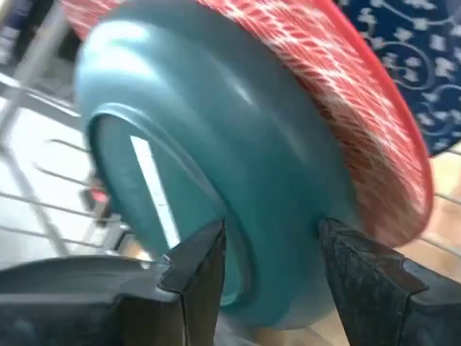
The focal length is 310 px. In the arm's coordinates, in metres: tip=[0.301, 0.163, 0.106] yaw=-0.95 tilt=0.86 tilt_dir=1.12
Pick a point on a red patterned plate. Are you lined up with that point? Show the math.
Red patterned plate: at (358, 125)
Spot straight below the gripper: (274, 230)
Error right in the picture: about 0.033 m
Error up in the picture: about 0.029 m
Picture right, in the arm's axes = (cos(yaw), sin(yaw)) = (cos(-0.95), sin(-0.95)) = (0.582, -0.813)
Picture up, in the arm's axes = (-sin(yaw), cos(yaw)) = (0.813, 0.582)
Move = error right * picture right + error up * picture up = 0.033 * (0.582, -0.813) + 0.029 * (0.813, 0.582) = (0.043, -0.010) m
Target = tip + move = (0.301, 0.163) + (0.043, -0.010) = (0.344, 0.153) m
Distance to move = sqrt(0.043^2 + (-0.010)^2) = 0.044 m
Lined up (within 0.02 m)? 0.044 >= 0.02, so no
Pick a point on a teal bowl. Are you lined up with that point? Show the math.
Teal bowl: at (224, 163)
Spot straight below the gripper: (274, 230)
Error right in the picture: about -0.007 m
Error up in the picture: about 0.019 m
Picture right, in the arm's axes = (cos(yaw), sin(yaw)) = (cos(-0.95), sin(-0.95)) = (0.582, -0.813)
Picture up, in the arm's axes = (-sin(yaw), cos(yaw)) = (0.813, 0.582)
Move = error right * picture right + error up * picture up = -0.007 * (0.582, -0.813) + 0.019 * (0.813, 0.582) = (0.011, 0.017) m
Target = tip + move = (0.301, 0.163) + (0.011, 0.017) = (0.312, 0.180) m
Distance to move = sqrt(0.011^2 + 0.017^2) = 0.02025 m
Lined up (within 0.02 m)? 0.02025 >= 0.02, so no
